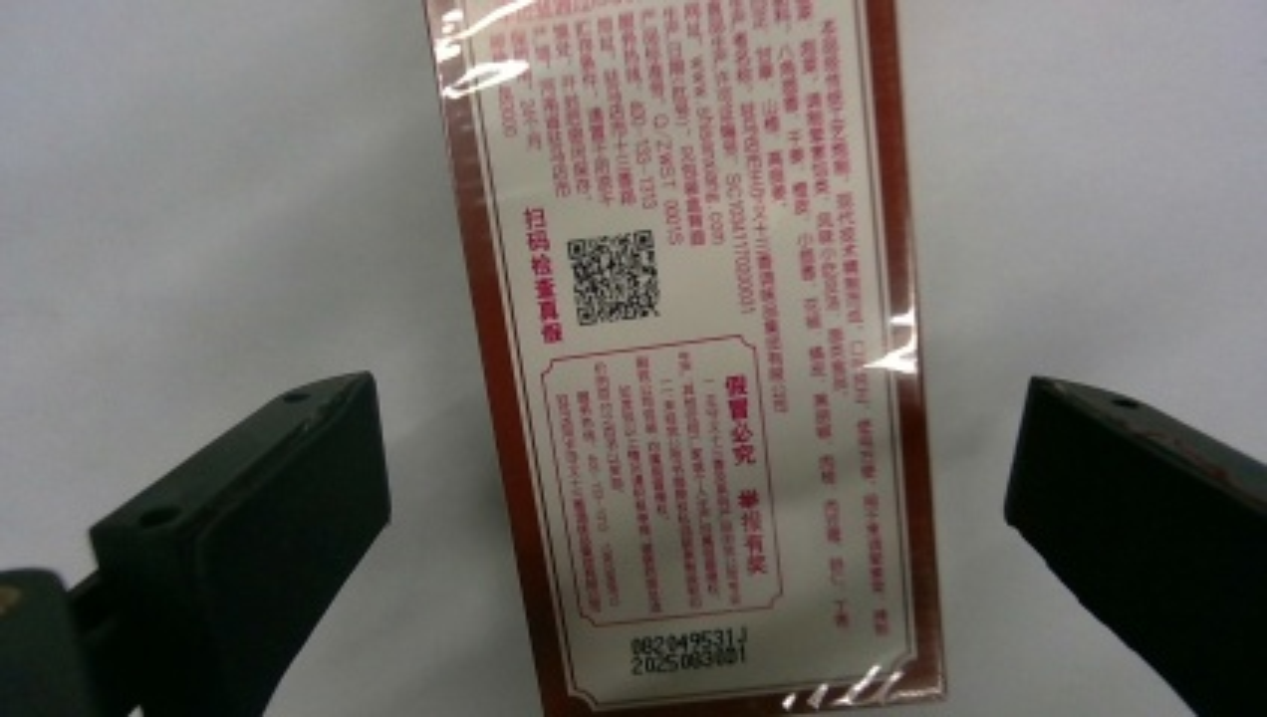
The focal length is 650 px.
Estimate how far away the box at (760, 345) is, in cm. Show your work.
True size ≈ 5.7 cm
Endpoints: (486, 367), (915, 334)
Size in the image = √((915 − 486)² + (367 − 334)²) = 430 px
Distance from the camera = focal length × true size / size in the image = 650 × 5.7 / 430 = 8.6 cm
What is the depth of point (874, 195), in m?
0.083
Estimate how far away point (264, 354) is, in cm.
11.5
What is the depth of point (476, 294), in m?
0.087
